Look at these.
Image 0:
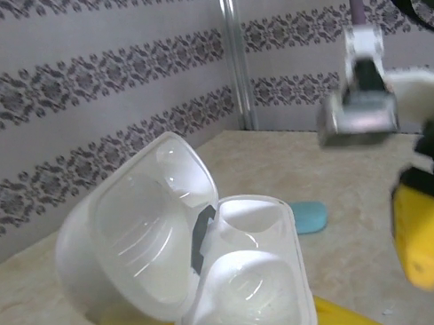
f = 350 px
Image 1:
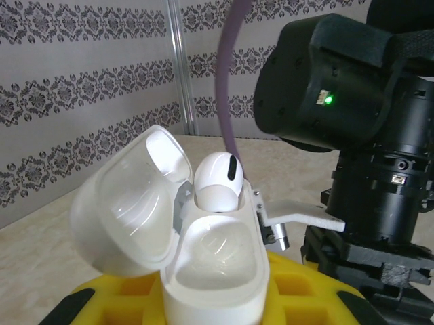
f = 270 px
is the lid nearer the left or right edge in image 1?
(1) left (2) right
(1) left
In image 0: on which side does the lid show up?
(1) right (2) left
(2) left
